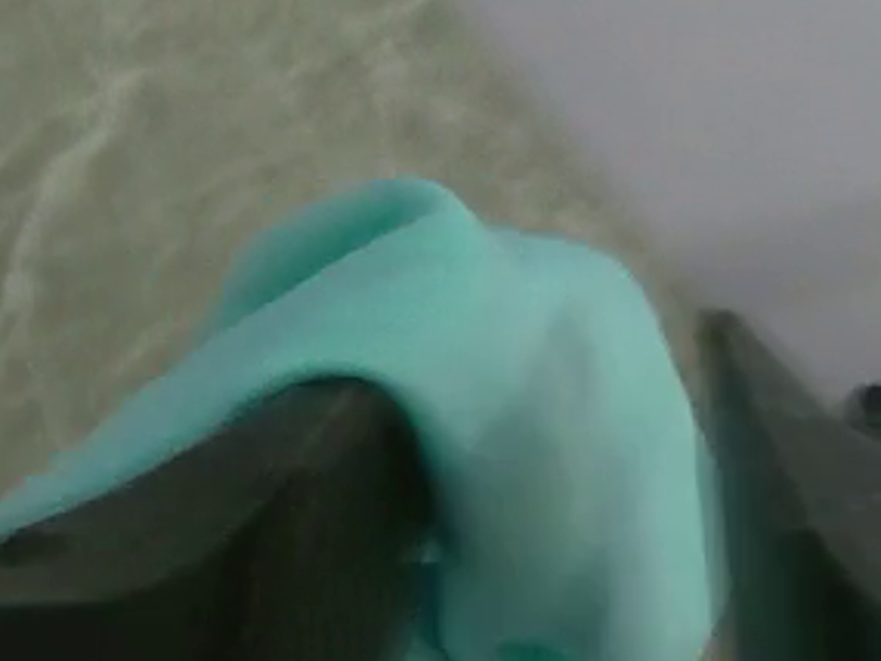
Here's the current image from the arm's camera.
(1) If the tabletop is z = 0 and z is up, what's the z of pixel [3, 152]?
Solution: 0.0 inches
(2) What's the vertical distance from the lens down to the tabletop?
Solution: 21.4 inches
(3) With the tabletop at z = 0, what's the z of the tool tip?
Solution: 17.3 inches
